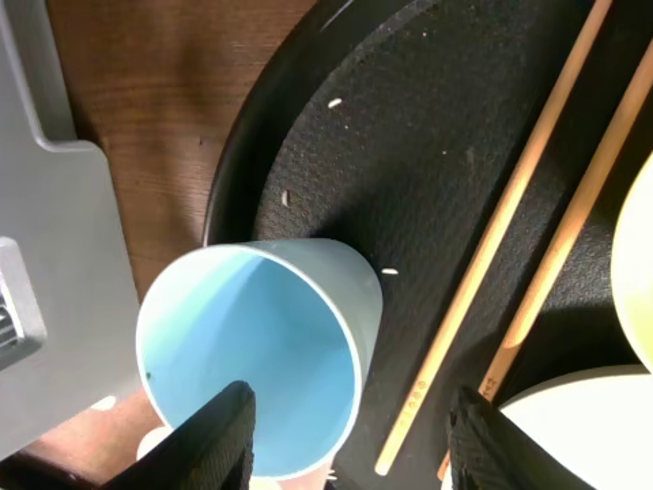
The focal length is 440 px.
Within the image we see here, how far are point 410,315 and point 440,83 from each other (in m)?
0.103

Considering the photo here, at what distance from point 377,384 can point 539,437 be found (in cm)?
7.9

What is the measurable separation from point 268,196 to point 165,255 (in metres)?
0.089

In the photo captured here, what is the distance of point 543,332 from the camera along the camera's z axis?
182 millimetres

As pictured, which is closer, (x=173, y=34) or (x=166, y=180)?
(x=173, y=34)

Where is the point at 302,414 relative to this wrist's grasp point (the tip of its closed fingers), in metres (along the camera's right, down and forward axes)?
(-0.014, 0.031, 0.076)

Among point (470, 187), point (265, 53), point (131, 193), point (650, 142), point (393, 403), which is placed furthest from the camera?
point (131, 193)

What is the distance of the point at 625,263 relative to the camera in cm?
11.8

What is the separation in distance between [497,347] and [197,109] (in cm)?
18.1

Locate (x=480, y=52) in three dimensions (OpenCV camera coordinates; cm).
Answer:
(5.6, -7.0, 15.6)

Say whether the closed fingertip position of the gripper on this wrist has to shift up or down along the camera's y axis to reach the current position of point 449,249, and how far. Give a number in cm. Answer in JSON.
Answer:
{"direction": "up", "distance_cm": 3.3}

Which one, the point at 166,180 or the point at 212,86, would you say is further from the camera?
the point at 166,180

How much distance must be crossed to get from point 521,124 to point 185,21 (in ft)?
0.511

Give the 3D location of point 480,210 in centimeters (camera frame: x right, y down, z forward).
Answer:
(6.3, -1.4, 17.6)

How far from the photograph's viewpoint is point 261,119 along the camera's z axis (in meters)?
0.187

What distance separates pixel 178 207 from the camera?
9.73 inches

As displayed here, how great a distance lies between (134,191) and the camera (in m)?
0.257

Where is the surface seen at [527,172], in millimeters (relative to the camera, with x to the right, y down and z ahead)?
(75, -27, 161)

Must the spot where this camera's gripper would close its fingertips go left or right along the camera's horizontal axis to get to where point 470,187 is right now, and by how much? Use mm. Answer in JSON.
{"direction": "right", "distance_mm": 53}

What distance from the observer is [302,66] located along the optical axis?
0.570ft

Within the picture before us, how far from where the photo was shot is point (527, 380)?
192 millimetres

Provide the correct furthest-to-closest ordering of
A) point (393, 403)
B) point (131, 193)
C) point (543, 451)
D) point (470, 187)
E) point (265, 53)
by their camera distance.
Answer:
1. point (131, 193)
2. point (393, 403)
3. point (265, 53)
4. point (470, 187)
5. point (543, 451)

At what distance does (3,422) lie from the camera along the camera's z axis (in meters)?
0.223

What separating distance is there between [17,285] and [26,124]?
0.079m

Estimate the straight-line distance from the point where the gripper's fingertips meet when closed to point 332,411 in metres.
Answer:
0.073

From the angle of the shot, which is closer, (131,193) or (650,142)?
(650,142)

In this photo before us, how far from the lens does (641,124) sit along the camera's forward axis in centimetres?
14.3
